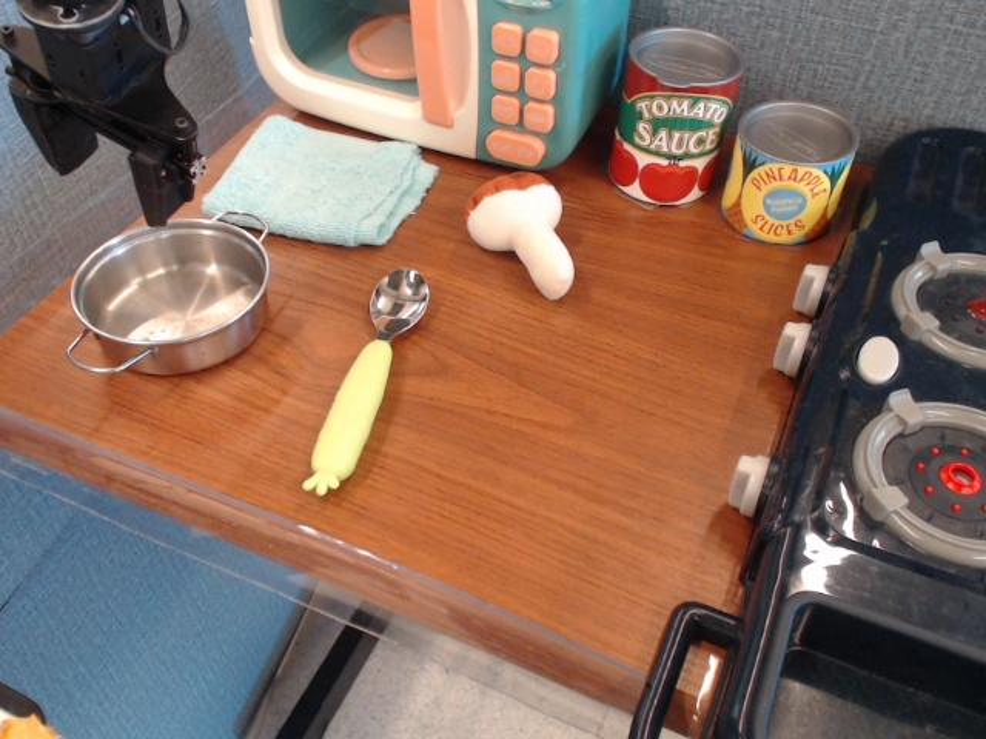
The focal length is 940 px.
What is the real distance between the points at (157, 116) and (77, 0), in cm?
5.6
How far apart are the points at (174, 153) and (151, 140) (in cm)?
1.1
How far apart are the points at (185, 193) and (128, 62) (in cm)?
7.3
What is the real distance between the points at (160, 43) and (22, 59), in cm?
5.8
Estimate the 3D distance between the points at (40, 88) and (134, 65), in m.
0.054
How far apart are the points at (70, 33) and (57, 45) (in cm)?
2.2
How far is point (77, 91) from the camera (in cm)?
39.0
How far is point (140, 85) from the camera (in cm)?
40.2
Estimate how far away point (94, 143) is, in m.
0.461
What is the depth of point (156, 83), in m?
0.403
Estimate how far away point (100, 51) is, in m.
0.372
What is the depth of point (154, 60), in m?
0.405
